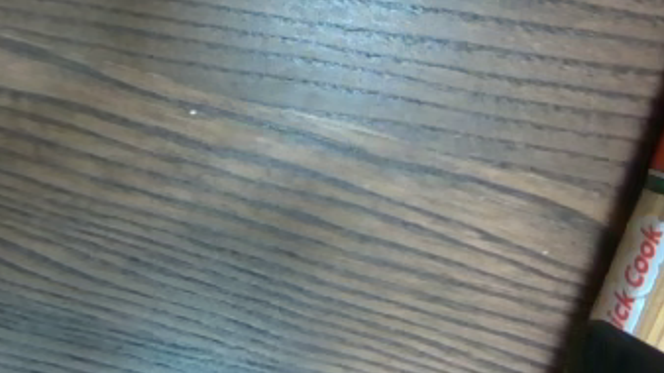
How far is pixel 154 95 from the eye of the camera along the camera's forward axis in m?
0.169

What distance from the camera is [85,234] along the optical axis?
6.81 inches

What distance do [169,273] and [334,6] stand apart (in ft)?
0.290

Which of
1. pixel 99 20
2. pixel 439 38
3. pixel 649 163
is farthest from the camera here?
pixel 649 163

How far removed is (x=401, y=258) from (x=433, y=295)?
1.5cm

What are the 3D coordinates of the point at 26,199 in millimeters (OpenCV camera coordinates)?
(-85, 4, 167)

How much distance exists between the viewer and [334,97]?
7.08 inches

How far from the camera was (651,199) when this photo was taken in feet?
0.643

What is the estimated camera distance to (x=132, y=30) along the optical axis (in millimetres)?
164

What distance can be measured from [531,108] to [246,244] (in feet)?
0.295

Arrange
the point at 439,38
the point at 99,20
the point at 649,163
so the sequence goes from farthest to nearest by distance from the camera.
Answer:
1. the point at 649,163
2. the point at 439,38
3. the point at 99,20

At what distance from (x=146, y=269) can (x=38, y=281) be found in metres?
0.031

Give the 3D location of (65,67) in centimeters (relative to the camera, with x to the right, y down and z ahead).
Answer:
(-7.2, -3.2, 16.2)

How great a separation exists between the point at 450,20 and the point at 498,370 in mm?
106

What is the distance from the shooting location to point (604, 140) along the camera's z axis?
19.9 centimetres

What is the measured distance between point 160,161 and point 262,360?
0.218 ft

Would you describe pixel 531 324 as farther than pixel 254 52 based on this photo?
Yes

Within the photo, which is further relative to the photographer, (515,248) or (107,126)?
(515,248)

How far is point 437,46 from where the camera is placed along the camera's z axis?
0.183 metres

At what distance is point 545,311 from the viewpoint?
208 mm

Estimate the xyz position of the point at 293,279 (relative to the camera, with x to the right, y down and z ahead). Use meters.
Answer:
(-0.012, 0.027, 0.189)

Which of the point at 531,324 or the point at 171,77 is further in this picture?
the point at 531,324

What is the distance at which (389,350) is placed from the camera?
0.200 metres
